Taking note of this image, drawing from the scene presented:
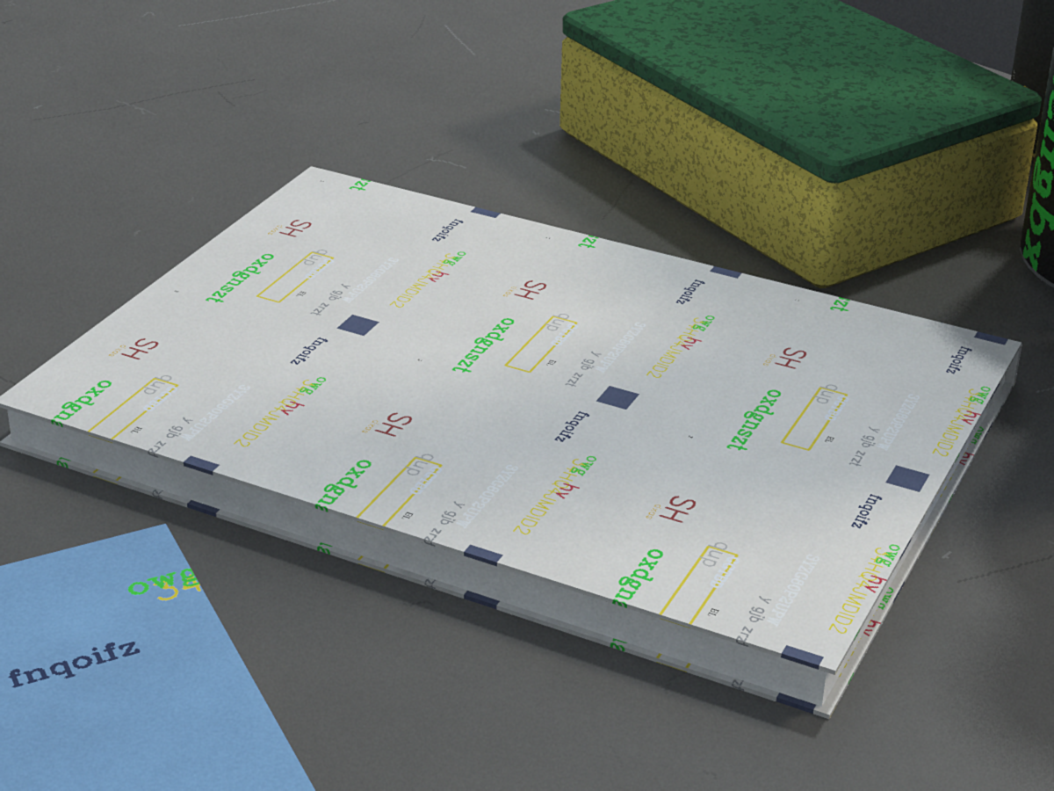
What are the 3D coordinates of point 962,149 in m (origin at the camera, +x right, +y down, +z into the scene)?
(0.107, -0.060, 0.493)

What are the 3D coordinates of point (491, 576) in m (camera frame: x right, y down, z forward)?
(-0.007, 0.034, 0.381)

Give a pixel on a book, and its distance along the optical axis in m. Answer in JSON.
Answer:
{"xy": [539, 424], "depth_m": 0.415}

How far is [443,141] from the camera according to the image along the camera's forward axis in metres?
0.55

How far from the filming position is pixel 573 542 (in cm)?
38.2

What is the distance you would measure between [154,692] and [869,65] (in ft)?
0.90

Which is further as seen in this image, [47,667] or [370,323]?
[370,323]

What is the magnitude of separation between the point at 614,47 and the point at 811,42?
0.171 ft

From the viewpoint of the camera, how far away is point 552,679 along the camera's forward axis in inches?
14.38

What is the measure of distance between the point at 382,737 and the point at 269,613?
0.04 meters

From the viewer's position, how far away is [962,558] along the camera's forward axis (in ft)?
1.31

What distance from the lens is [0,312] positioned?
0.47 m

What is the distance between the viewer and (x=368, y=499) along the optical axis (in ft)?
1.29

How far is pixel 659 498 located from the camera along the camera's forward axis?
0.39 meters

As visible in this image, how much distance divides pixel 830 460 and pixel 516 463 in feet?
0.21

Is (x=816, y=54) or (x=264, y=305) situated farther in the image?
(x=816, y=54)

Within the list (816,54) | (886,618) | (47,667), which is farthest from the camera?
(816,54)

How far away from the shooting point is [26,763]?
0.32 meters
